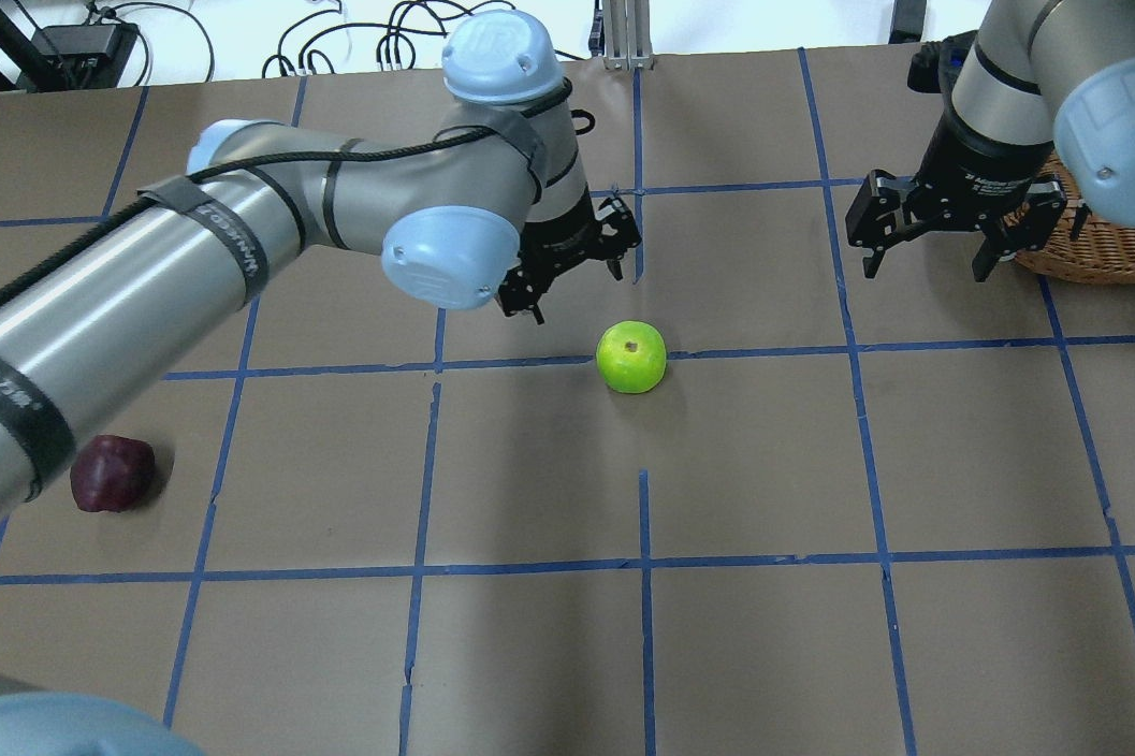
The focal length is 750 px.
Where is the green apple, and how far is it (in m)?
(631, 357), 0.812 m
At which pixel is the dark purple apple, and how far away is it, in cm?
(110, 471), 79.2 cm
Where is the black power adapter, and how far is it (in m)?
(908, 15), 1.155 m
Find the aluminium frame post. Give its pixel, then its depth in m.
(627, 41), 1.026 m
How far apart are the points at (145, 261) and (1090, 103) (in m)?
0.458
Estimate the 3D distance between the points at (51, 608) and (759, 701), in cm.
75.0
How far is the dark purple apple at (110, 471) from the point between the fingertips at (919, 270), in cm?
83.2
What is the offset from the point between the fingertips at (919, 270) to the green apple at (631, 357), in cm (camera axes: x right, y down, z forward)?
-24.4, 7.1, 17.2
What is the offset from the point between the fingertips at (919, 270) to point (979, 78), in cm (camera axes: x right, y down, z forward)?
-3.7, -9.1, -18.7
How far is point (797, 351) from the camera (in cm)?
87.3
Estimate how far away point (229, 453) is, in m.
0.863
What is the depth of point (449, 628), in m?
0.769
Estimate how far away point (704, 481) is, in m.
0.818
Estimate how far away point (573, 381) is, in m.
0.873
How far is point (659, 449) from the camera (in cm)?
83.4
